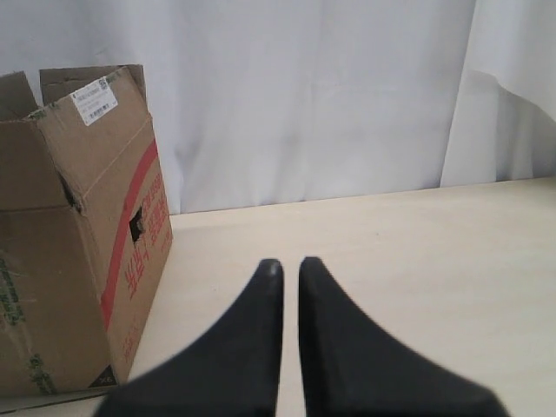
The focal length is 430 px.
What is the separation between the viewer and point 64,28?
1.883 ft

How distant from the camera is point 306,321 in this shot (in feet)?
0.33

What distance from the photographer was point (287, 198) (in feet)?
2.37

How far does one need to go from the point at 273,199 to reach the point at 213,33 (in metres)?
0.28

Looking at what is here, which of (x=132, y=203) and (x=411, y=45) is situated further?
(x=411, y=45)

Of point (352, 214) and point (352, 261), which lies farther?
point (352, 214)

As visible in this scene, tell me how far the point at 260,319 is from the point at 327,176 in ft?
2.11

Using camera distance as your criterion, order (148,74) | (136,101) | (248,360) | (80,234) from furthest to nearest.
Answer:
(148,74) → (136,101) → (80,234) → (248,360)

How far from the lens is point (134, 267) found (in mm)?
425

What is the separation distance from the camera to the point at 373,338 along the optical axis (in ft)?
0.25

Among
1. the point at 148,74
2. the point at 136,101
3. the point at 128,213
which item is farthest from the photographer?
the point at 148,74

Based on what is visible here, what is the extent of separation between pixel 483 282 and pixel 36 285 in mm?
458

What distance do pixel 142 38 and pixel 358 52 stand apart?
308 mm

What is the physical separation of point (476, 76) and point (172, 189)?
0.51 meters

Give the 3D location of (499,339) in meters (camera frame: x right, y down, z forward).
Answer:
(0.216, 0.144, 0.420)

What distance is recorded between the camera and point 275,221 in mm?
663

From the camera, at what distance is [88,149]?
34.3cm

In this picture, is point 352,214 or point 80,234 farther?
point 352,214

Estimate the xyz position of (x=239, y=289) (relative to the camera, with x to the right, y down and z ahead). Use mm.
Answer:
(-45, 117, 508)

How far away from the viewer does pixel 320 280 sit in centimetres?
10.1

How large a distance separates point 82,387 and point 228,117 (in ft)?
1.34

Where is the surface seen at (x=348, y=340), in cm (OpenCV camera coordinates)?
(1.2, 2.6, 7.4)

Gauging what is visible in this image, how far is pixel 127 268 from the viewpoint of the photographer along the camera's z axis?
403 mm
